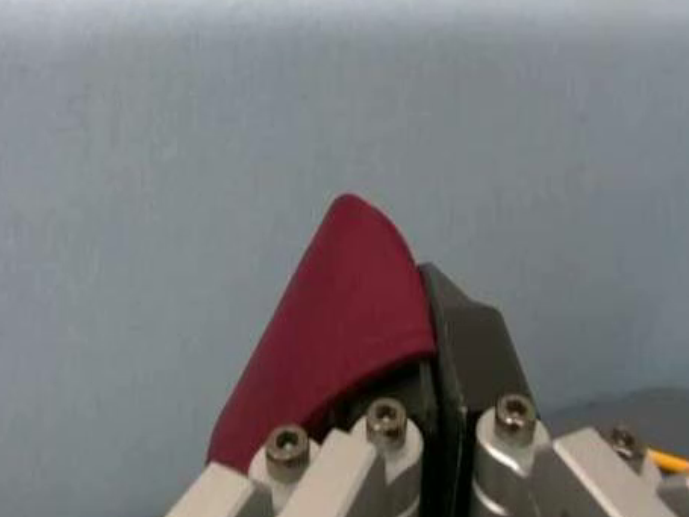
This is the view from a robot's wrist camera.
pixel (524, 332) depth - 57.0 centimetres
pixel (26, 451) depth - 47.5 centimetres
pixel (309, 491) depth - 7.5 centimetres
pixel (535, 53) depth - 50.7 centimetres
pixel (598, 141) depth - 54.2 centimetres
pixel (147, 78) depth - 42.7 centimetres
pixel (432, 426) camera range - 9.9 centimetres
